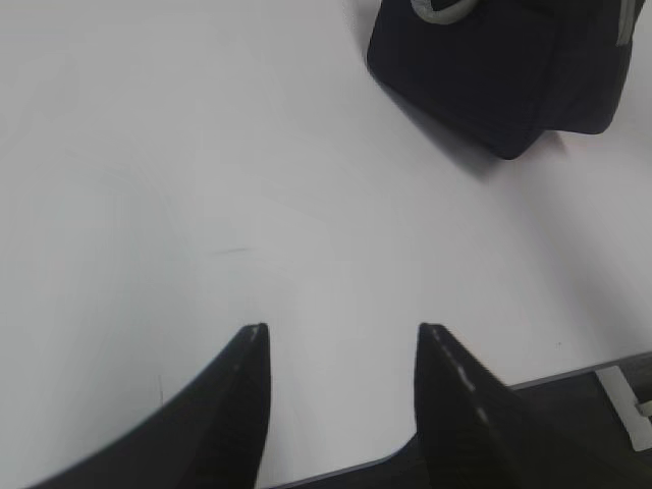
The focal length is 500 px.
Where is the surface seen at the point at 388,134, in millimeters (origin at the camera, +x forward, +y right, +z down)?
(530, 66, -98)

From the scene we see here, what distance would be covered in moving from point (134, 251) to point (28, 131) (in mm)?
189

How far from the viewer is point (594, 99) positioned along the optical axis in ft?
1.309

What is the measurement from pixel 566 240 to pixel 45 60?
1.896ft

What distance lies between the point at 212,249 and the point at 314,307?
10.3 cm

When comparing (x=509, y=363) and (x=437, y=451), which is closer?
(x=437, y=451)

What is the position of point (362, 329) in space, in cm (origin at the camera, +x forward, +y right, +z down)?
(39.5, 2.8, 8.0)

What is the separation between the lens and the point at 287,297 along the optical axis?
0.407 meters

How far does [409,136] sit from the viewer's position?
0.531 m

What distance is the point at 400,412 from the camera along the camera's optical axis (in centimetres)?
35.9

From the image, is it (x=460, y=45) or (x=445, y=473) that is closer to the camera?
(x=445, y=473)

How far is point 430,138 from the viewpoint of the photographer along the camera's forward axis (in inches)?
20.89

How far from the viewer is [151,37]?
0.604 metres

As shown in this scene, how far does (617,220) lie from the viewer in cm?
47.9

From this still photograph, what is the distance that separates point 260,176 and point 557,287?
28.5 centimetres

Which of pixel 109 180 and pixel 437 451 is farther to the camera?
pixel 109 180

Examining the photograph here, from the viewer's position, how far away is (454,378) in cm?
9.0

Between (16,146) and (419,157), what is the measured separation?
393 millimetres

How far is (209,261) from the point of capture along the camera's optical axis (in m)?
0.422

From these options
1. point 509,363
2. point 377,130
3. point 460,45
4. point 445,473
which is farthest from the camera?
point 377,130

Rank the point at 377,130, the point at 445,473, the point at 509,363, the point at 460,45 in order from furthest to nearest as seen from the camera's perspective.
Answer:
the point at 377,130, the point at 460,45, the point at 509,363, the point at 445,473

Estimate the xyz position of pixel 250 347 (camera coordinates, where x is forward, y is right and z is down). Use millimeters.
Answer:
(102, -15, 24)

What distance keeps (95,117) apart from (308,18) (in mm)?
297
